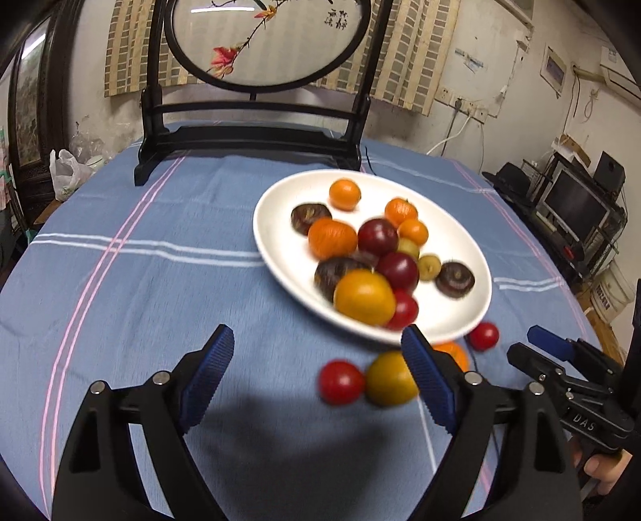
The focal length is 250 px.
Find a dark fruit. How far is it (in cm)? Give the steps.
Pixel: (377, 234)
Edges: (358, 238), (398, 237)
Size in pixels = √((398 − 358)² + (238 − 237)²) = 40 px
Physical size ≈ 3.7 cm
Depth = focal length × physical size / size in pixels = 250 × 3.7 / 40 = 23.1 cm
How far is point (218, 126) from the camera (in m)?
0.33
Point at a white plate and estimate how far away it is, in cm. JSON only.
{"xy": [444, 319], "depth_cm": 20.0}
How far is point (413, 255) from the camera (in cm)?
23.1
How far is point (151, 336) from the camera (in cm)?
14.9
